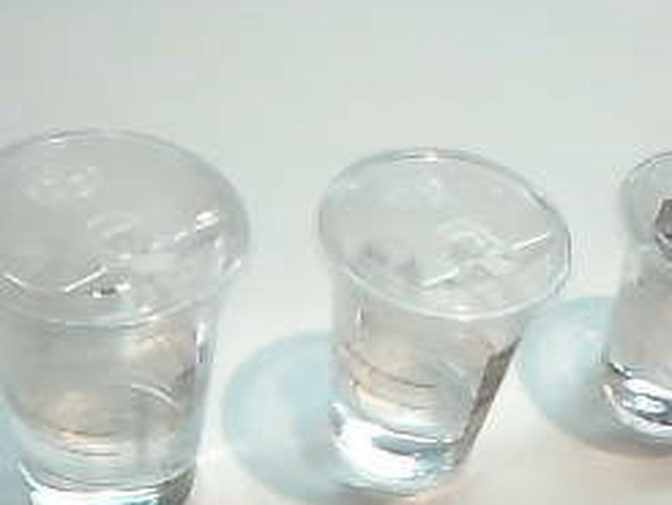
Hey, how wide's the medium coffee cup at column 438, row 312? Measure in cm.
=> It measures about 7.6 cm.
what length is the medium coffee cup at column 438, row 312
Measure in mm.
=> Maybe 135 mm.
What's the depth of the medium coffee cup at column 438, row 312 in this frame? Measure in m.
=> Maybe 0.437 m.
